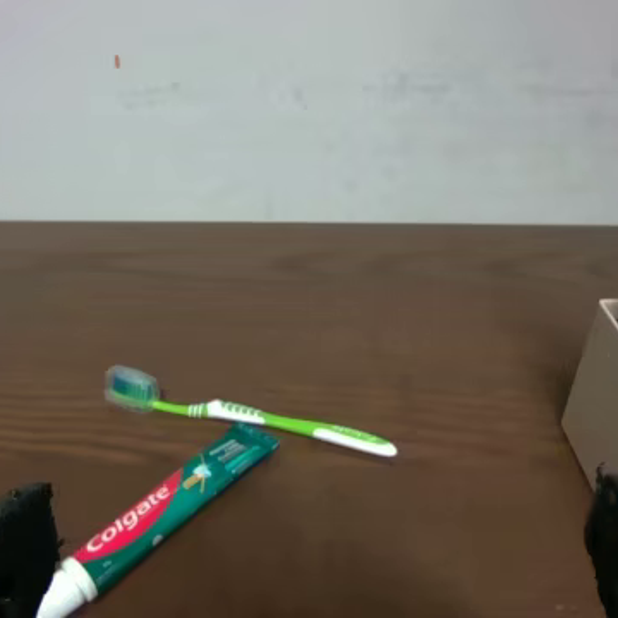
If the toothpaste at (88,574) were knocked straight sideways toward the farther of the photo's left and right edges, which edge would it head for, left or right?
Right
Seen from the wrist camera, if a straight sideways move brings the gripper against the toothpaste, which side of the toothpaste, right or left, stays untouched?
Left
